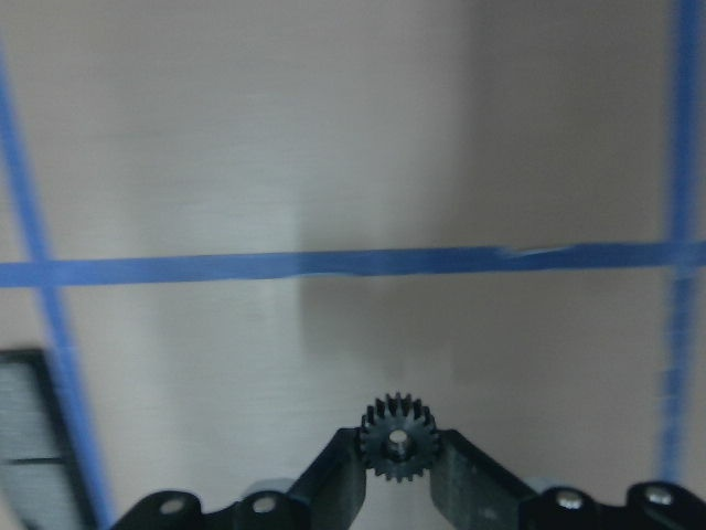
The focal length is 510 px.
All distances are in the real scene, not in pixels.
Input: What is the distance between the spot at [536, 403] and the spot at [400, 149], measured point to point?
Output: 11.4 cm.
Input: What depth would a depth sensor at the camera report for the spot at [536, 403]?
Output: 20.5 cm.
Input: What distance is there between the spot at [670, 495] and the spot at [533, 411]?
Output: 11.1 cm.
Input: Work out how far the spot at [400, 149] is from the camera's viewpoint.
Output: 18.2 cm.
Input: Along the viewing direction, how far away is the spot at [93, 292]?
Output: 20.0 cm.
